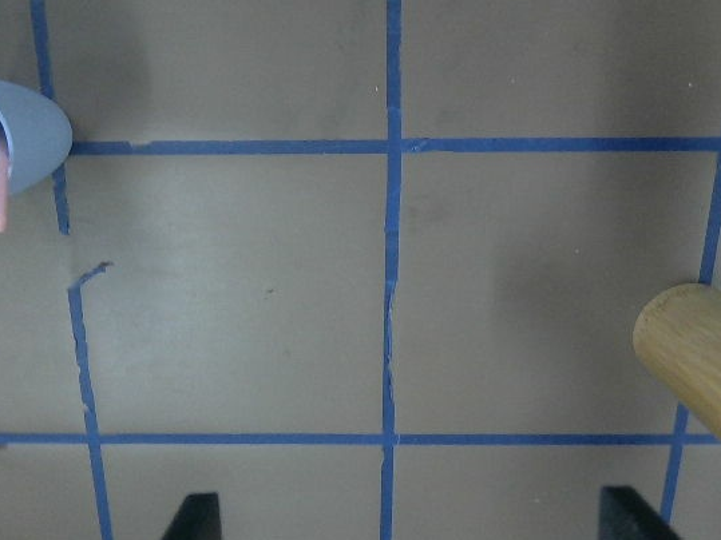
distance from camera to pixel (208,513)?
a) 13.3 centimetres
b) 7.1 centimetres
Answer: a
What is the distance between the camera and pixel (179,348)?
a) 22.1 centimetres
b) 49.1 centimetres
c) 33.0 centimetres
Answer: b
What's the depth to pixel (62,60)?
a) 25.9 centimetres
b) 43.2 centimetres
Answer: b
